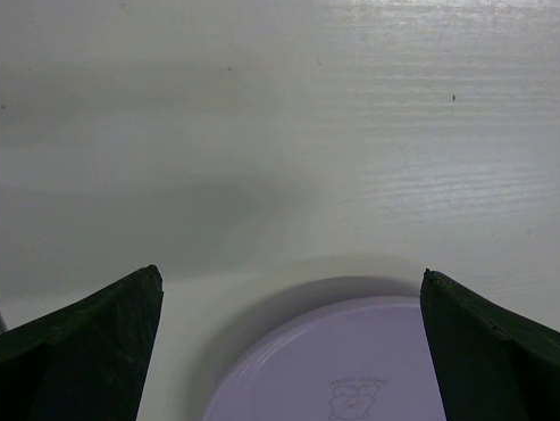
Let me know the depth of pixel (32, 195). Roughly is fine. about 206 millimeters
Where along the depth axis is pixel (175, 374), counting from the camera? Roughly is fine. about 261 millimeters
How far into the scene is pixel (166, 391), counting from the camera? Roughly is fine. about 266 millimeters
